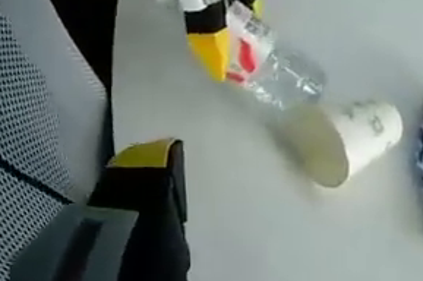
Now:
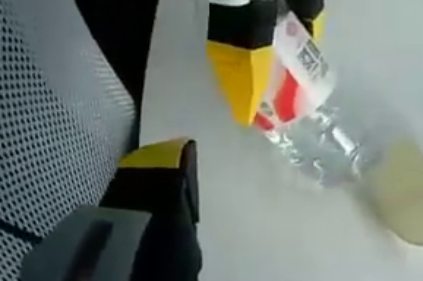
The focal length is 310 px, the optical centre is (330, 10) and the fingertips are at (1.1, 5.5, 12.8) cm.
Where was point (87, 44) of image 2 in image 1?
[68, 44]
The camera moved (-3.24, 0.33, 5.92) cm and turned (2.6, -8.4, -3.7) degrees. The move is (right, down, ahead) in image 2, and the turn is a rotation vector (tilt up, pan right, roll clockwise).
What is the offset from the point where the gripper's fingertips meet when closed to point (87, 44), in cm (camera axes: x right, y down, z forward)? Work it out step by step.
In image 1: (68, 44)
Lens distortion: too large to triangulate
Depth by eye ~ 14.5 cm
Right of the camera ~ -14.8 cm
Down from the camera ~ 2.1 cm
Offset = (right, down, depth) - fingertips = (-14.8, 2.1, 14.5) - (1.1, 5.5, 12.8) = (-15.9, -3.4, 1.7) cm
If I closed now, would that point be between the fingertips? no
